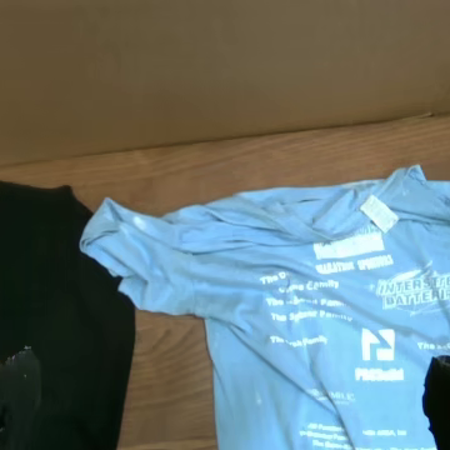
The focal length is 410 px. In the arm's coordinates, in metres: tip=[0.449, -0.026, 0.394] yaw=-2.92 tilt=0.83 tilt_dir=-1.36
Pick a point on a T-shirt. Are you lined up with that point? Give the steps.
T-shirt: pixel (334, 299)
Going straight down, the gripper lands at: (226, 382)
Offset right in the picture ≈ 0.131 m
Offset up in the picture ≈ 0.096 m
Picture right, in the arm's axes = (cos(yaw), sin(yaw)) = (cos(-2.92), sin(-2.92)) = (-0.976, -0.220)
Picture up, in the arm's axes = (-sin(yaw), cos(yaw)) = (0.220, -0.976)
Move = offset right × picture right + offset up × picture up = 0.131 × (-0.976, -0.220) + 0.096 × (0.220, -0.976) = (-0.107, -0.123) m
New position = tip + move = (0.449, -0.026) + (-0.107, -0.123) = (0.342, -0.149) m
Length of the move = √((-0.107)² + (-0.123)²) = 0.163 m
Lined up (within 0.02 m)? 0.163 ≥ 0.02, so no
